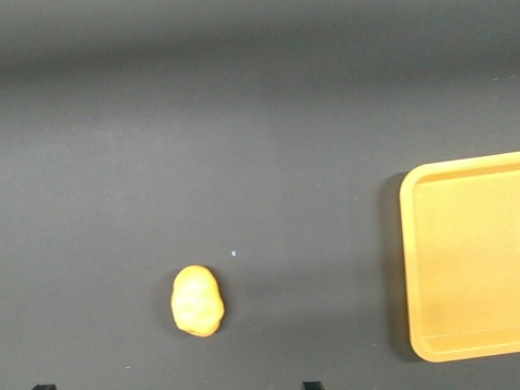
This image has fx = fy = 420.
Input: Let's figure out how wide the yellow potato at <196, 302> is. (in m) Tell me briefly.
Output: For the yellow potato at <196, 302>, the width is 0.065 m.
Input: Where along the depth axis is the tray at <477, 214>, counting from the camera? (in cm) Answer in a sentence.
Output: Relative to the camera, the tray at <477, 214> sits at a depth of 56.4 cm.
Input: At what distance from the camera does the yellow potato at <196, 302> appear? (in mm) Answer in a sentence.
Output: The yellow potato at <196, 302> appears at a camera distance of 537 mm.
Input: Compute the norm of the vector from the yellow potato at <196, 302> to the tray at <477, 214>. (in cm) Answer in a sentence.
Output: Measured point to point, the yellow potato at <196, 302> and the tray at <477, 214> are 39.5 cm apart.
